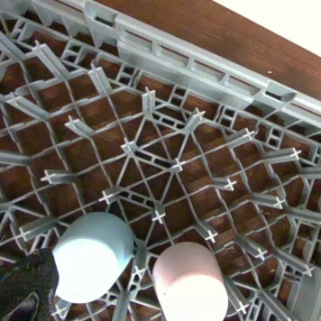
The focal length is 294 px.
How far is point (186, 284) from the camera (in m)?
0.256
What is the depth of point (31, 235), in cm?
27.7
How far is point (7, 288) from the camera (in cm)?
7.2
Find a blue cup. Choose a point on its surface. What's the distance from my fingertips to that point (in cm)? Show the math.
Where the fingertips would meet: at (199, 263), depth ≈ 9.5 cm
Blue cup: at (94, 256), depth ≈ 24.6 cm
Forward = object depth − fingertip depth = 24.6 − 9.5 = 15.1 cm
Right of the fingertips ≈ -9.1 cm
Down from the fingertips ≈ 4.8 cm
Straight-line distance = √(forward² + right² + down²) = √(15.1² + (-9.1)² + 4.8²) = 18.3 cm
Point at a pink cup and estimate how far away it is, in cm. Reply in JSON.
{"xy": [187, 280], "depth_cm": 25.7}
